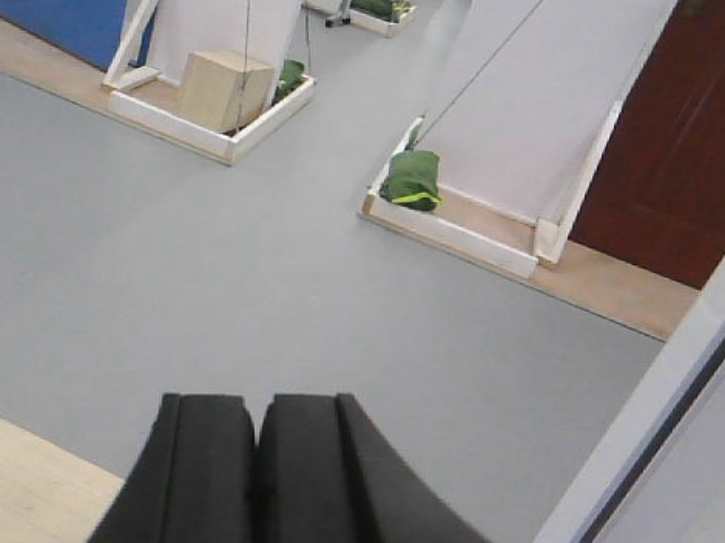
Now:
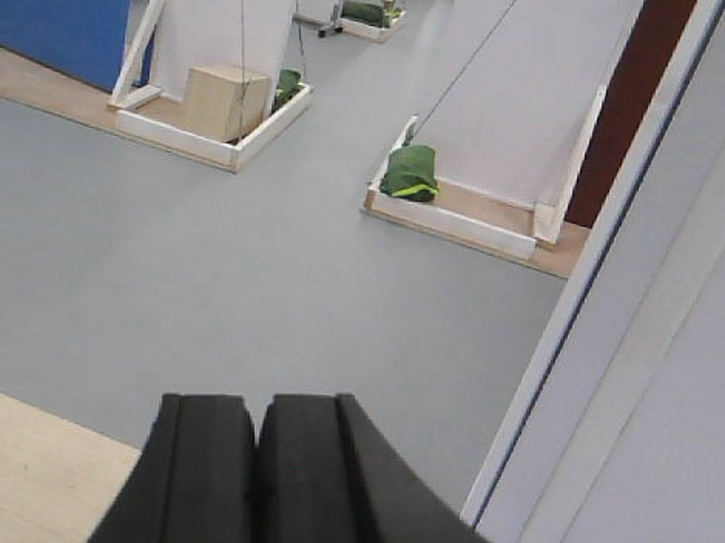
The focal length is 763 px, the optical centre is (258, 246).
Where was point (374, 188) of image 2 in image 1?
[373, 193]
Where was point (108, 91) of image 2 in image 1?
[103, 70]
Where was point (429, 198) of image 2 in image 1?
[430, 207]
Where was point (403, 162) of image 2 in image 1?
[405, 168]
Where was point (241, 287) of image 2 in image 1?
[228, 291]
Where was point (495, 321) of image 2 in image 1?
[492, 344]
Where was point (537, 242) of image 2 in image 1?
[538, 261]
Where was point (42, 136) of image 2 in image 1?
[29, 113]
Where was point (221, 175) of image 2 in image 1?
[215, 167]
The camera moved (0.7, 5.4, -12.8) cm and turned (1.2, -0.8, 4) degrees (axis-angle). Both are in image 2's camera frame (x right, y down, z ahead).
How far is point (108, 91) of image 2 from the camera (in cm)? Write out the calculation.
Match in image 1: (103, 70)
Lens distortion: small
Corrected for the turn = (103, 70) rotated by (-1.2, 0.8, -4) degrees = (103, 98)
Shift in y = 98 − 91 = 7 px, too small to triangulate
Depth ≈ 343.5 cm
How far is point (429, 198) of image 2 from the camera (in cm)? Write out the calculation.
Match in image 1: (430, 207)
Lens distortion: small
Corrected for the turn = (430, 207) rotated by (-1.2, 0.8, -4) degrees = (438, 211)
Shift in y = 211 − 198 = 13 px
Pixels from centre = 211 − 246 = -35 px
Depth = (focal length × move down − pixels from centre × move ahead) / shift = (763 × 5.4 − (-35) × (-12.8)) / 13 = (4120.2 − 448) / 13 = 3672.2 / 13 = 282.5 cm
